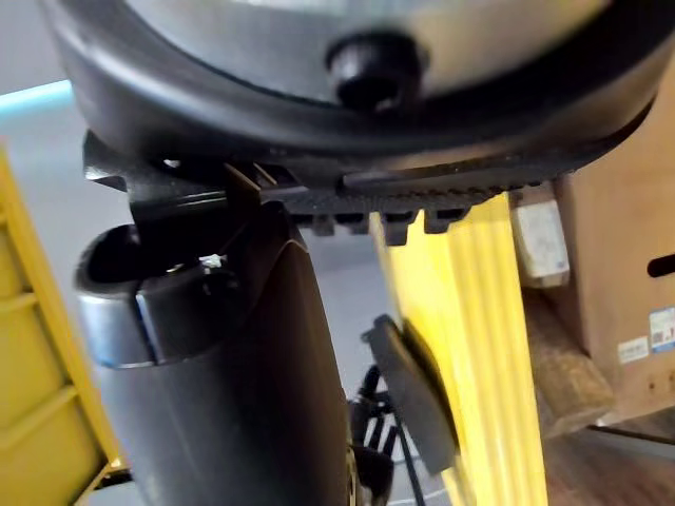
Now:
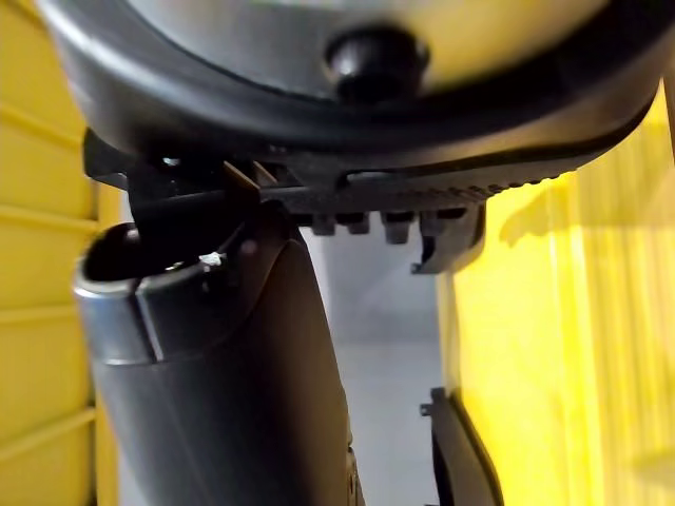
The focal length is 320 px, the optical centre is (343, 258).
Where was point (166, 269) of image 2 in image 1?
on the gripper
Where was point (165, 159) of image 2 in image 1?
on the gripper
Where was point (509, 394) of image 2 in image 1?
[411, 287]
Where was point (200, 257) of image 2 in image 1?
on the gripper
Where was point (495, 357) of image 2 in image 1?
[403, 265]
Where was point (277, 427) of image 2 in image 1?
on the gripper
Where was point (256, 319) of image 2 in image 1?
on the gripper
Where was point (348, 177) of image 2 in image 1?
on the gripper
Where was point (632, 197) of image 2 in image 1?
hidden
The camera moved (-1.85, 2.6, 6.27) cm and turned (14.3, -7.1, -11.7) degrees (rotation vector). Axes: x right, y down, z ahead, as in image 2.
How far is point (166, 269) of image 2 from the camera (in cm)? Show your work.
Match in image 1: it moves with the camera, so can't triangulate
Depth ≈ 5.8 cm
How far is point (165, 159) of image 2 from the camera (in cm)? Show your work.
Match in image 1: it moves with the camera, so can't triangulate
Depth ≈ 6.7 cm
